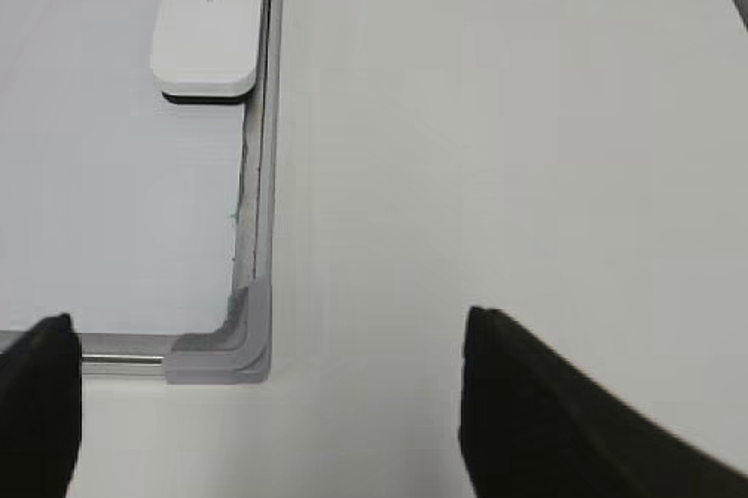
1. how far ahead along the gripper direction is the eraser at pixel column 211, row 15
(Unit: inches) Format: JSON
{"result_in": 14.1}
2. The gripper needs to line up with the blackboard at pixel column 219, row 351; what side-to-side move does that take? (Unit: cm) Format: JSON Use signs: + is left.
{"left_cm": 2.0}
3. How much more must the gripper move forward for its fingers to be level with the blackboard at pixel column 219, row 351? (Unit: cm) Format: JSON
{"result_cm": 17.7}
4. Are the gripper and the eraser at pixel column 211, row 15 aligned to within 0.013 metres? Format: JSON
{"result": false}
